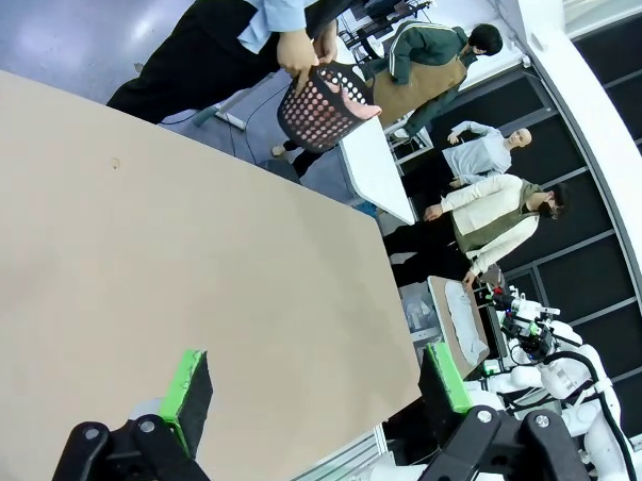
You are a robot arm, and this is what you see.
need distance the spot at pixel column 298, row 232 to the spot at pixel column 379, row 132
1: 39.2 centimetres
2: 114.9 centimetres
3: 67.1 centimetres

2

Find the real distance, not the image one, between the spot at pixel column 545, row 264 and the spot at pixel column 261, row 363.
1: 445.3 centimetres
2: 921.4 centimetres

1

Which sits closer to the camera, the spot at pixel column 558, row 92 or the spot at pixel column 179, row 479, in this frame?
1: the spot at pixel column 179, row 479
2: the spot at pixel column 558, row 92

1

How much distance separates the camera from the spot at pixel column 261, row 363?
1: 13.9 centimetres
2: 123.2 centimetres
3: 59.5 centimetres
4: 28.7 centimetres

3

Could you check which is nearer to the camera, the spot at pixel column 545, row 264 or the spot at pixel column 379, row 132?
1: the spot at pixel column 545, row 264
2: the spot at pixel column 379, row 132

2

